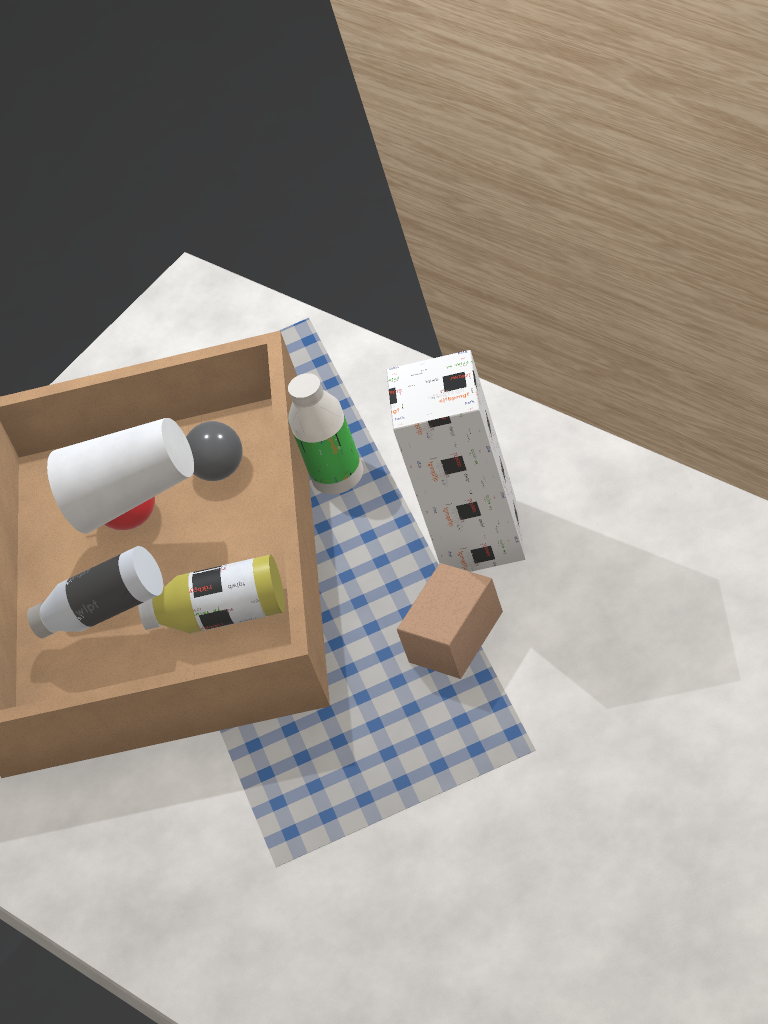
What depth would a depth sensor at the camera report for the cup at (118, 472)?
The camera sees the cup at (118, 472) at a depth of 2.33 m.

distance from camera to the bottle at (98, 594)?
From the lens, the bottle at (98, 594) is about 2.31 m away.

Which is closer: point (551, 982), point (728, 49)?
Measured from the camera, the closer of point (551, 982) and point (728, 49) is point (551, 982).

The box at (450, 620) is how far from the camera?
From where the picture was taken, the box at (450, 620) is about 2.23 m away.

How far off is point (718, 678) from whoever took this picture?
Along the camera's viewing axis, point (718, 678) is 2.18 m out.

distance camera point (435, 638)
The z-distance from the camera to point (435, 638) is 2.22 m.

